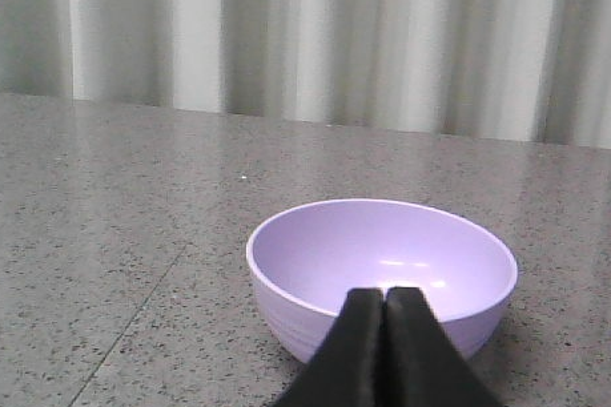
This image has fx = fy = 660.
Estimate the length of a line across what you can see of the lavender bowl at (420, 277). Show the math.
Real span ≈ 12.4 cm
Edge pixels: (254, 281), (516, 275)
Span in the image = sqrt((516 - 254)^2 + (281 - 275)^2) = 262 px
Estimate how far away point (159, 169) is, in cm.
57.6
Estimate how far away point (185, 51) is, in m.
0.76
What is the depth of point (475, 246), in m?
0.36
